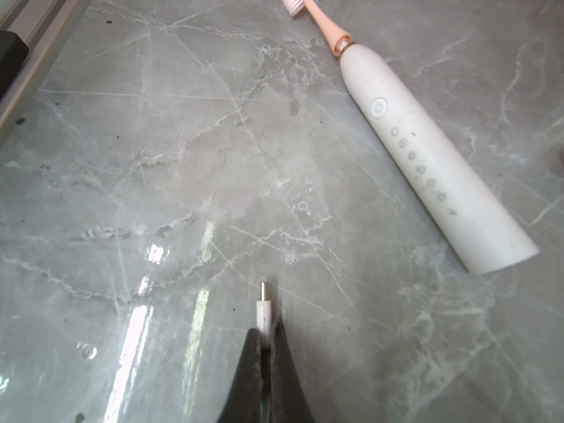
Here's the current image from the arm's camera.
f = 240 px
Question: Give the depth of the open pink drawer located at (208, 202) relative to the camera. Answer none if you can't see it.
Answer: none

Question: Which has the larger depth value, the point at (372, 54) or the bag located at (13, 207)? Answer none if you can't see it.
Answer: none

Question: Locate a pink-headed toothbrush and estimate the distance from the camera (centimeters). Answer none if you can't see it.
Answer: (429, 158), 11.7cm

Question: what depth is the point at (462, 93) at
Answer: about 16.4cm

